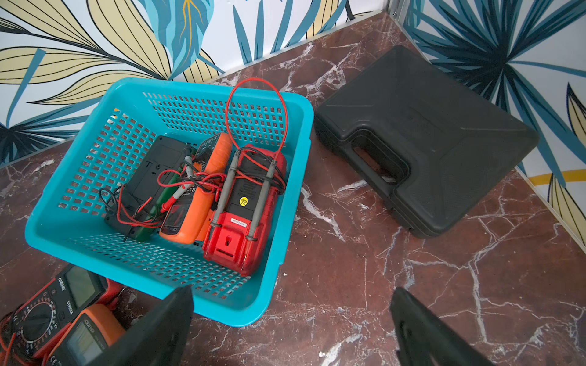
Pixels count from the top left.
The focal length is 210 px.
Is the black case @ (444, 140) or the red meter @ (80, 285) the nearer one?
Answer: the black case
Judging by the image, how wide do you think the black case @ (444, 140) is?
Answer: 22.7 cm
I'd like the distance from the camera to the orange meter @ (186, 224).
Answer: 27.6 cm
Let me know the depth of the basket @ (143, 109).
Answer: 38.0 cm
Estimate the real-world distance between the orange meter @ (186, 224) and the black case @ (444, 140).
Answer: 35.8 cm
